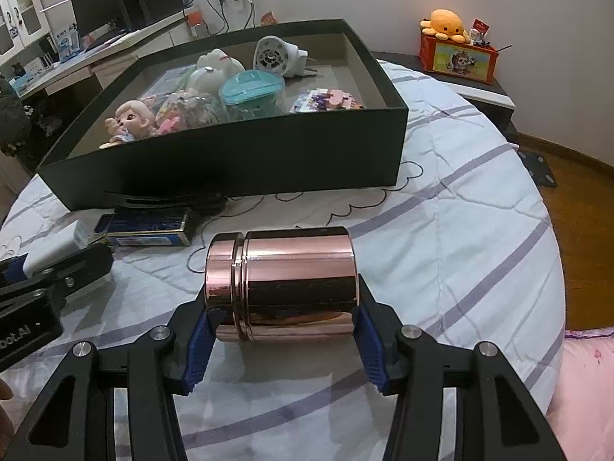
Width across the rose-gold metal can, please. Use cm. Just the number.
5.3
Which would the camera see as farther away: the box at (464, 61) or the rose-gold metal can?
box
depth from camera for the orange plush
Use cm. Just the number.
75.8
